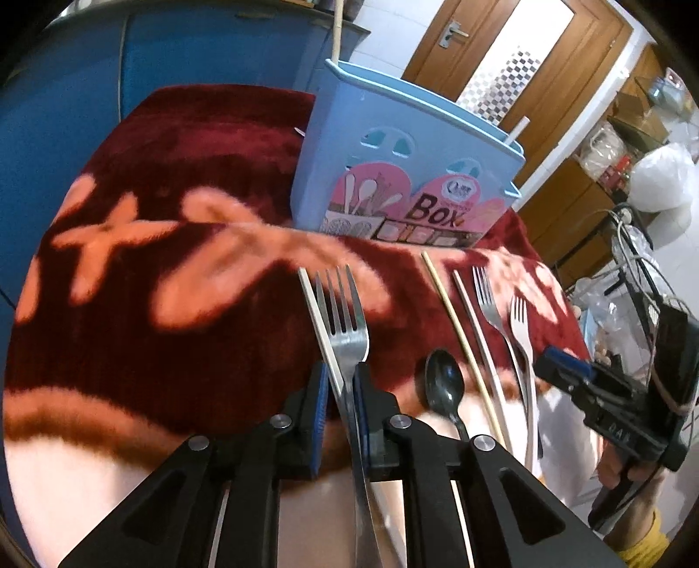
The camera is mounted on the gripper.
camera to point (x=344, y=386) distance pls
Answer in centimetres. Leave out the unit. 12.3
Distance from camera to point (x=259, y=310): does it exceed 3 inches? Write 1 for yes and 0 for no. 1
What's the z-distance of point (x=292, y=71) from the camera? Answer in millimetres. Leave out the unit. 708
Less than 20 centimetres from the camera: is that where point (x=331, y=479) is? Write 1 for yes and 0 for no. 1
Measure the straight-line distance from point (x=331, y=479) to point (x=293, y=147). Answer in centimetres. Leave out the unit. 26.5
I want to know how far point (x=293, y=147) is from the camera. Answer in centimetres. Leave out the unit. 23.0
